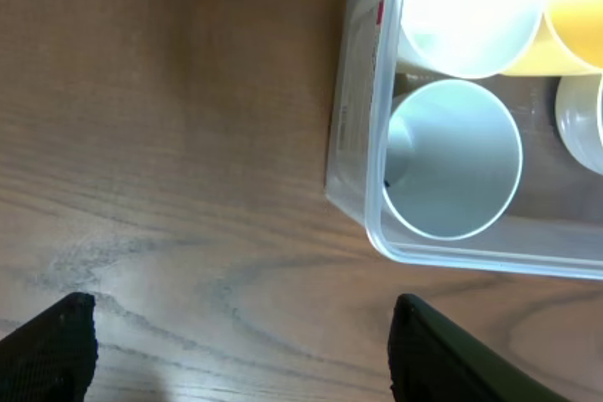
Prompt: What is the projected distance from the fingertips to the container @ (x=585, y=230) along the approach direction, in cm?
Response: 20.5

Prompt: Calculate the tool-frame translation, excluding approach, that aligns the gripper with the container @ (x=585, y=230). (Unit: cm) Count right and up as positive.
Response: (25.4, -12.3)

